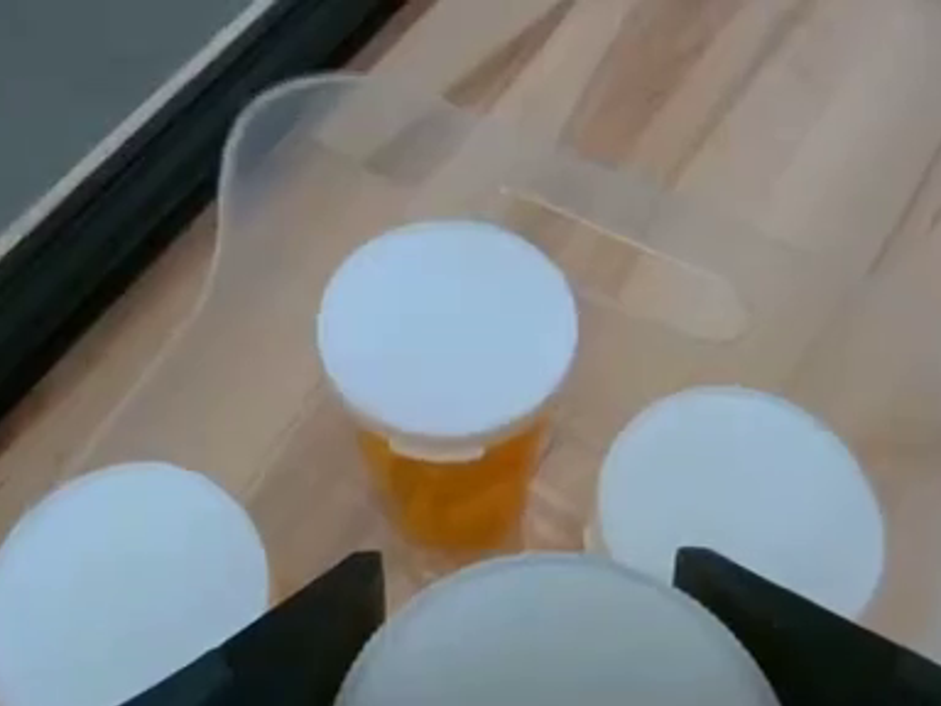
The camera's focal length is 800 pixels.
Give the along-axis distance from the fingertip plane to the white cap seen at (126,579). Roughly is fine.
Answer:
1 centimetre
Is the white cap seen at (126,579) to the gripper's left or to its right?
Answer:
Left
